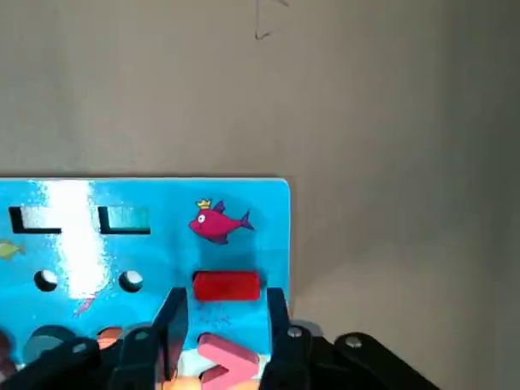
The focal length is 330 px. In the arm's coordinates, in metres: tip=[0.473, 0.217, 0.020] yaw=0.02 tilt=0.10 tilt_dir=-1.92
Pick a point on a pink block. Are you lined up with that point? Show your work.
Pink block: at (235, 360)
Going straight down, the gripper lands at: (231, 290)
Gap right in the picture ≈ 0.001 m
Gap up in the picture ≈ -0.040 m
Picture right, in the arm's axes = (cos(yaw), sin(yaw)) = (cos(0.02), sin(0.02)) = (1.000, 0.020)
Picture up, in the arm's axes = (-sin(yaw), cos(yaw)) = (-0.020, 1.000)
Move = gap right * picture right + gap up * picture up = 0.001 * (1.000, 0.020) + (-0.040) * (-0.020, 1.000) = (0.002, -0.040) m
Goal = tip + move = (0.473, 0.217) + (0.002, -0.040) = (0.475, 0.177) m
Distance to move = sqrt(0.002^2 + (-0.040)^2) = 0.040 m
Lined up (within 0.02 m)? 0.040 >= 0.02, so no
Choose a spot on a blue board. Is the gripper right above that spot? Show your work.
Blue board: at (142, 235)
Going straight down, the gripper lands at: (231, 290)
Gap right in the picture ≈ -0.045 m
Gap up in the picture ≈ 0.027 m
Picture right, in the arm's axes = (cos(yaw), sin(yaw)) = (cos(0.02), sin(0.02)) = (1.000, 0.020)
Picture up, in the arm's axes = (-sin(yaw), cos(yaw)) = (-0.020, 1.000)
Move = gap right * picture right + gap up * picture up = -0.045 * (1.000, 0.020) + 0.027 * (-0.020, 1.000) = (-0.046, 0.026) m
Goal = tip + move = (0.473, 0.217) + (-0.046, 0.026) = (0.427, 0.243) m
Distance to move = sqrt((-0.046)^2 + 0.026^2) = 0.053 m
Lined up (within 0.02 m)? 0.053 >= 0.02, so no
